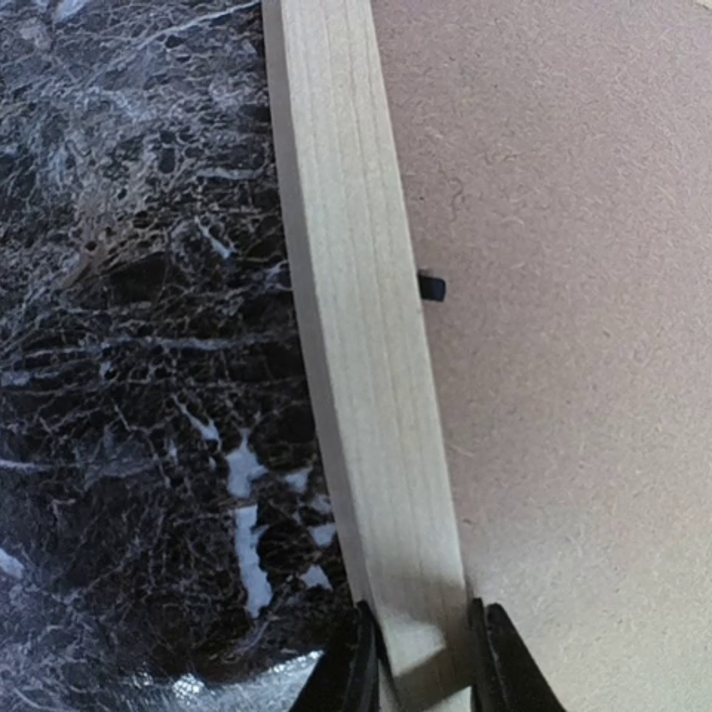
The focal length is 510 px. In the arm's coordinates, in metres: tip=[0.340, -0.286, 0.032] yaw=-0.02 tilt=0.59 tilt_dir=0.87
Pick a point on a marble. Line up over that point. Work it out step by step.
Marble: pixel (147, 562)
Going straight down, the gripper lands at: (425, 627)
Offset right in the picture ≈ -0.054 m
Offset up in the picture ≈ 0.011 m
Picture right, in the arm's axes = (cos(yaw), sin(yaw)) = (cos(-0.02), sin(-0.02)) = (1.000, -0.020)
Picture up, in the arm's axes = (-sin(yaw), cos(yaw)) = (0.020, 1.000)
Move = offset right × picture right + offset up × picture up = -0.054 × (1.000, -0.020) + 0.011 × (0.020, 1.000) = (-0.054, 0.012) m
New position = tip + move = (0.340, -0.286) + (-0.054, 0.012) = (0.286, -0.274) m
Length of the move = √((-0.054)² + 0.012²) = 0.055 m
Lined up already (within 0.02 m)? 0.055 ≥ 0.02, so no
